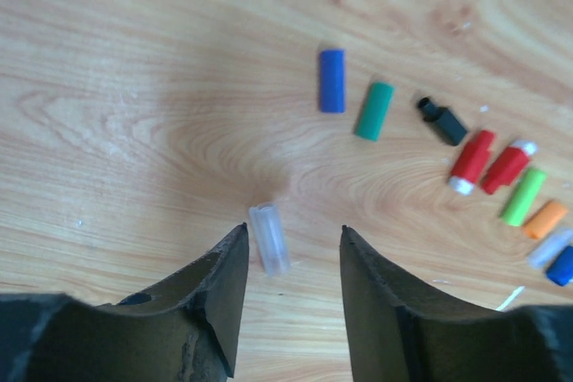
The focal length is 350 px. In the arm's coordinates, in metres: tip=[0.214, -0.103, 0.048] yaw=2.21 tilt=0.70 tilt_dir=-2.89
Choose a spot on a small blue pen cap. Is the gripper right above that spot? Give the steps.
Small blue pen cap: pixel (571, 260)
Going straight down, the gripper lands at: (273, 209)
Error right in the image ≈ 0.242 m
Error up in the image ≈ -0.060 m
Image right, in the arm's axes = (cos(yaw), sin(yaw)) = (cos(2.21), sin(2.21)) = (-0.597, 0.803)
Image up, in the arm's axes = (-sin(yaw), cos(yaw)) = (-0.803, -0.597)
Move = error right × image right + error up × image up = 0.242 × (-0.597, 0.803) + (-0.060) × (-0.803, -0.597) = (-0.096, 0.230) m
Goal = tip + move = (0.214, -0.103) + (-0.096, 0.230) = (0.118, 0.127) m
Distance to move = √((-0.096)² + 0.230²) = 0.249 m
Lined up (within 0.02 m)? 0.249 ≥ 0.02, so no
